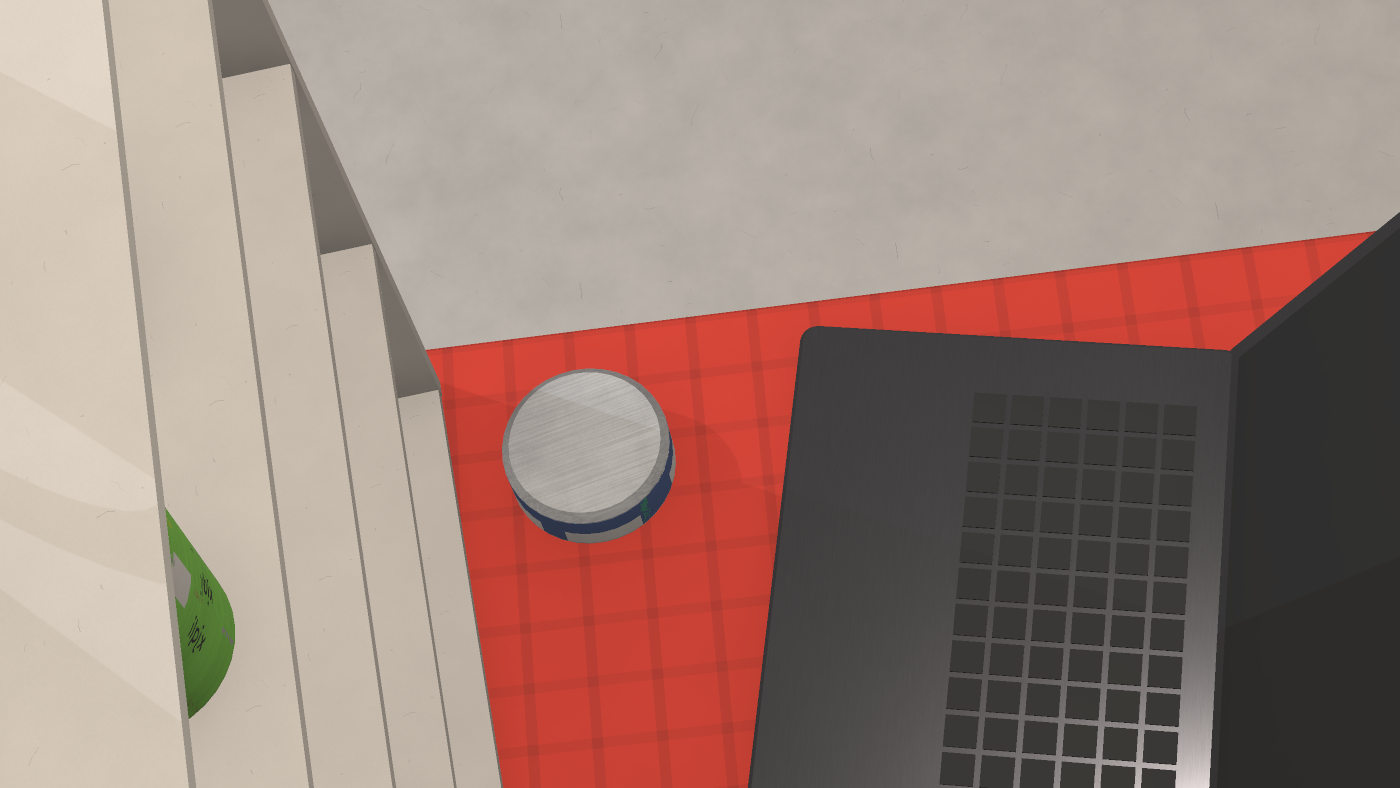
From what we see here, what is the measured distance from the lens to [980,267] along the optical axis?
7.770 feet

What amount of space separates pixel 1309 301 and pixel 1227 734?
21.0cm

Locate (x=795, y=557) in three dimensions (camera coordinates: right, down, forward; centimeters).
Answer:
(4.7, 8.1, 148.6)

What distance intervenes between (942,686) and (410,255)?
1.073m

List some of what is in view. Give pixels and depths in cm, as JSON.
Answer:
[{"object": "laptop", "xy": [1094, 557], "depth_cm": 146.7}]

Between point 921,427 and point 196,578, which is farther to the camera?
point 921,427

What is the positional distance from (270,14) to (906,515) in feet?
1.442

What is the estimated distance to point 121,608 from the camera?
0.801m

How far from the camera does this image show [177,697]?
2.586 ft

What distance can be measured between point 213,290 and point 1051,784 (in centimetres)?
56.2

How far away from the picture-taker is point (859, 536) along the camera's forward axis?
4.877 ft

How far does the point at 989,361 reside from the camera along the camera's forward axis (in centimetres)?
151.9

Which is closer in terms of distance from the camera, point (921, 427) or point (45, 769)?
point (45, 769)

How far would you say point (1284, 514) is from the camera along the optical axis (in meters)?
1.401

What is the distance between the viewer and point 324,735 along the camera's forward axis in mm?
1129

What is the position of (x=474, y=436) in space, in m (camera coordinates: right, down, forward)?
(-0.117, 0.022, 1.547)

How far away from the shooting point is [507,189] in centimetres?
244.6

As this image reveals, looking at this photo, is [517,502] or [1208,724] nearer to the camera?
[1208,724]
